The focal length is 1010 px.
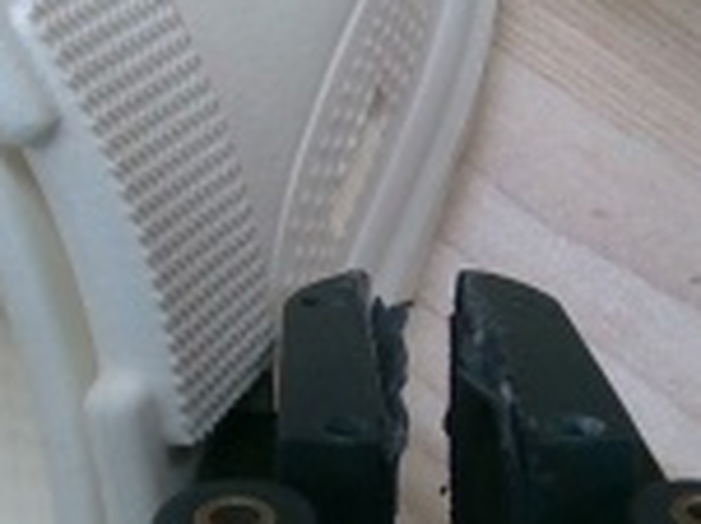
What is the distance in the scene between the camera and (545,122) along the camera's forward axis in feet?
0.520

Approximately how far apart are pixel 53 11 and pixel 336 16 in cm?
4.6

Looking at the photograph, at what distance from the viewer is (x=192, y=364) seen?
0.291 feet

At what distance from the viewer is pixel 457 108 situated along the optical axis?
154 mm

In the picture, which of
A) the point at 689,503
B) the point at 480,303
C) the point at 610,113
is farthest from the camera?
the point at 610,113

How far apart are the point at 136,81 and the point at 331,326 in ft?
0.092

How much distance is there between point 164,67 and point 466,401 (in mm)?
41

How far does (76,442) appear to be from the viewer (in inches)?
3.52

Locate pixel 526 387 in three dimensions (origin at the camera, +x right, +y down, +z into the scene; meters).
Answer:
(0.015, 0.011, 0.084)

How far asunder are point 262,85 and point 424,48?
41 millimetres

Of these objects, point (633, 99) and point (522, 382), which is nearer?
point (522, 382)

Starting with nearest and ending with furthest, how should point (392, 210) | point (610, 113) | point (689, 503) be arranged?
1. point (689, 503)
2. point (392, 210)
3. point (610, 113)

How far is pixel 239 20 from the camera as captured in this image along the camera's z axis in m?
0.104

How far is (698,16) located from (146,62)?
0.106 m

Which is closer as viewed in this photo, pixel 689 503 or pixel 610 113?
pixel 689 503

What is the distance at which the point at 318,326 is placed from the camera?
0.307 feet

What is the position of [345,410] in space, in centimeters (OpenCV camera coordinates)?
(0.0, 1.2, 8.1)

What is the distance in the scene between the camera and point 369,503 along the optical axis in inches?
3.03

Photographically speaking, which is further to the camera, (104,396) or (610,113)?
(610,113)

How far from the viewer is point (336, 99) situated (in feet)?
0.389

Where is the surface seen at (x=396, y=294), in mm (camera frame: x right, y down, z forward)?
(6, 5, 140)

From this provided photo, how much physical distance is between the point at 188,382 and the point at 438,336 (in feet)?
0.214

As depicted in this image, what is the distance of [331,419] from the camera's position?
80mm
